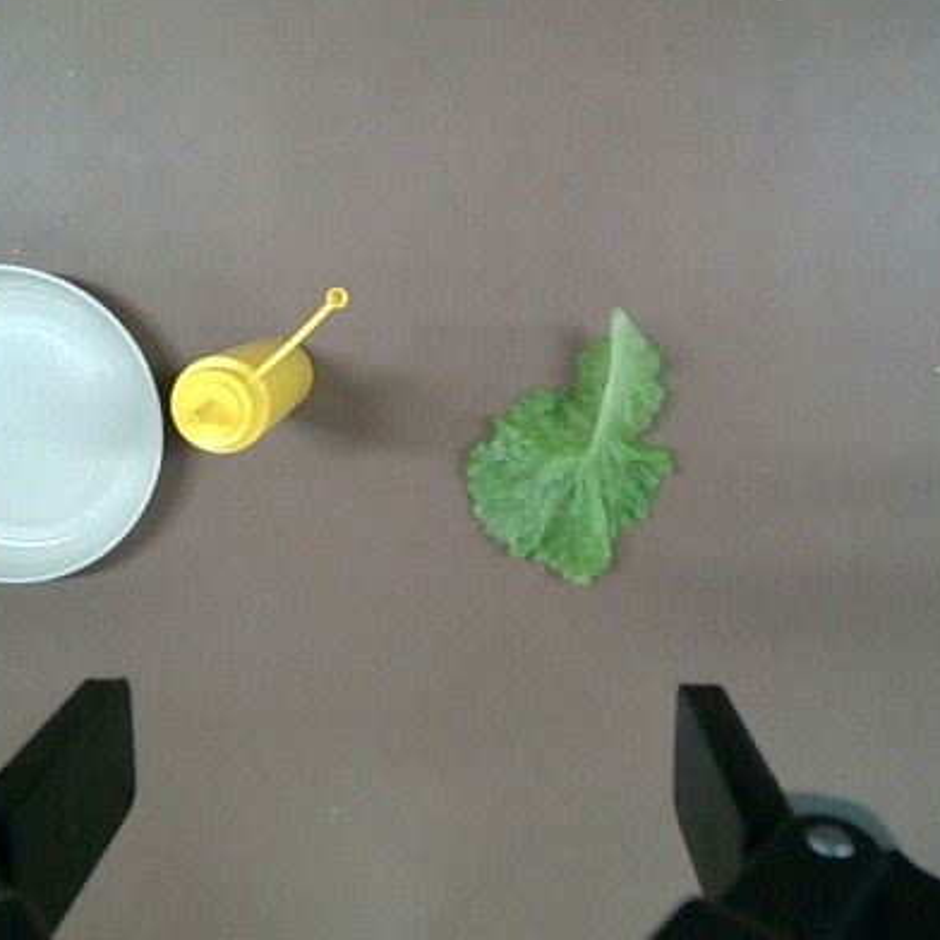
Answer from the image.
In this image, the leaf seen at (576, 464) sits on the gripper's right.
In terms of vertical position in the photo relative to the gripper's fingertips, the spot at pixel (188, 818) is further down.
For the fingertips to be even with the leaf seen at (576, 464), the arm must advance 401 millimetres.
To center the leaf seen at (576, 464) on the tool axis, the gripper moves 78 millimetres to the right and 45 millimetres down.
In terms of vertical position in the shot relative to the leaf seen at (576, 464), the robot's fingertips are further down.
